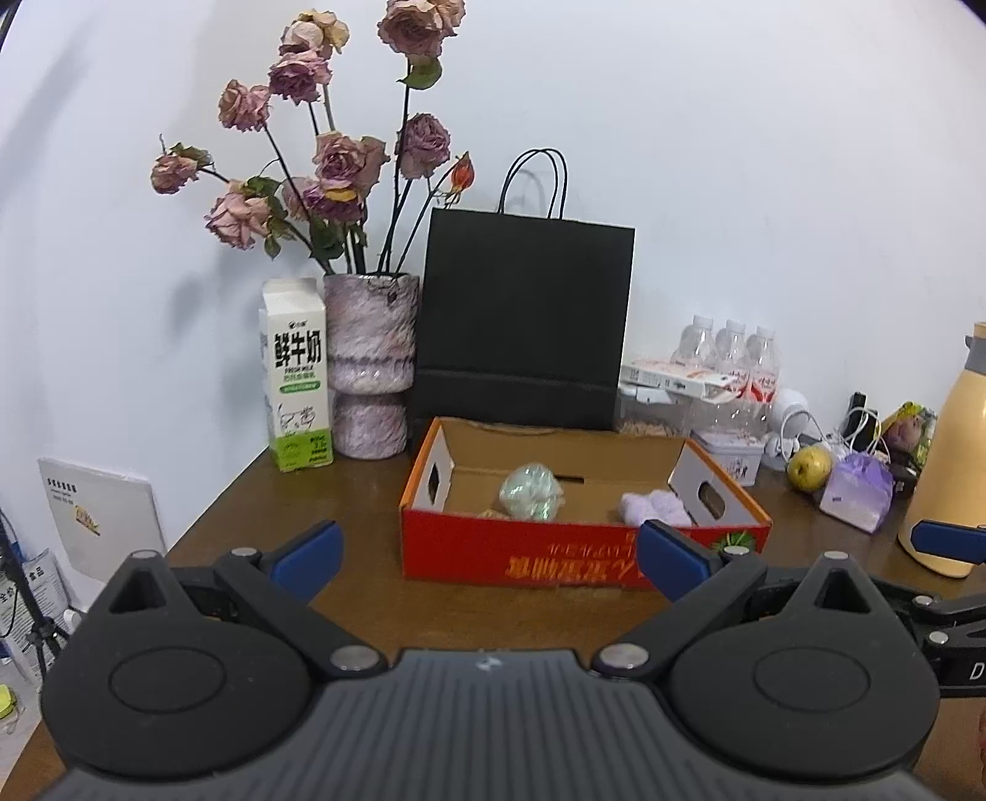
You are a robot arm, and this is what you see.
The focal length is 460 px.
The black paper bag width in mm? Tell me briefly.
Approximately 253mm.
camera to the red cardboard box distance pls
[mm] Tell me briefly.
Close to 354mm.
What's the camera's distance to the milk carton in mm? Tell me briefly.
I'd estimate 509mm.
